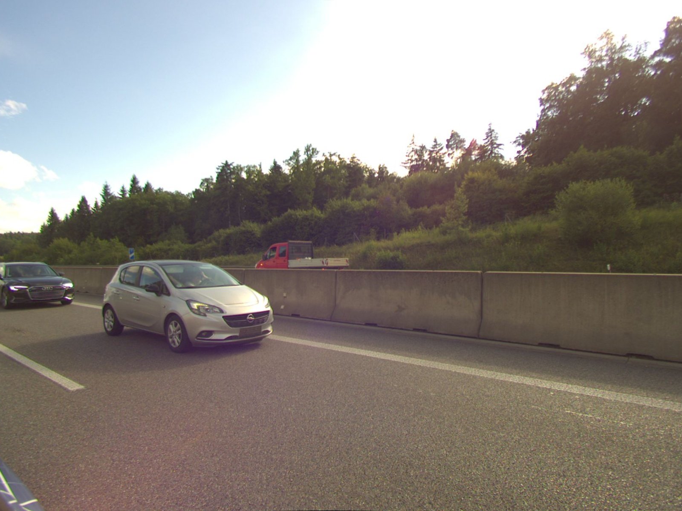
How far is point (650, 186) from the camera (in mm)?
31379

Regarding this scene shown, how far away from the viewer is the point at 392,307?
890 cm

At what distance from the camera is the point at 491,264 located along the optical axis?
29030 mm

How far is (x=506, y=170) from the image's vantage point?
61.6m

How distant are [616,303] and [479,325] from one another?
6.85 ft

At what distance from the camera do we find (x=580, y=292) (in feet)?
22.0

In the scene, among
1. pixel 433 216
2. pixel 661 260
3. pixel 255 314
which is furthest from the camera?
pixel 433 216

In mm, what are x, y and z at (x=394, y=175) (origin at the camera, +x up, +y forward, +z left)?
(14328, 78551, -9842)

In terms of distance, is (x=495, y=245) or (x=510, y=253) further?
(x=495, y=245)

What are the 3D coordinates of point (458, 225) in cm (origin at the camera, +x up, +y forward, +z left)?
(231, 3315, -907)

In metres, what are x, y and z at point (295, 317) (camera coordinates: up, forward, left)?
(-1.51, 10.61, 1.14)

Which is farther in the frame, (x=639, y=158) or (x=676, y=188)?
(x=639, y=158)

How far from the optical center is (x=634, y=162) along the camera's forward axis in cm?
3419

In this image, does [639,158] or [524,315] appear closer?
[524,315]

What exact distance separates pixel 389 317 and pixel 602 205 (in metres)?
22.1

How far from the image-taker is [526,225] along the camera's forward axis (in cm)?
3065

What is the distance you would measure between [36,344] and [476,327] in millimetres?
7967

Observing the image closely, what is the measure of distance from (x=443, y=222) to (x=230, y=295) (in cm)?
3418

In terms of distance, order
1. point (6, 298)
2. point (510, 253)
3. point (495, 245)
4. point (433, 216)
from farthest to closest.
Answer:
point (433, 216), point (495, 245), point (510, 253), point (6, 298)

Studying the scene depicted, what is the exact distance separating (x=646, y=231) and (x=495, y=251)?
865 centimetres

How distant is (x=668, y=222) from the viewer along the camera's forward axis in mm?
25555

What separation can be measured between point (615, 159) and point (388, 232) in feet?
71.7

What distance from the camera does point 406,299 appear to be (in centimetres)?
866
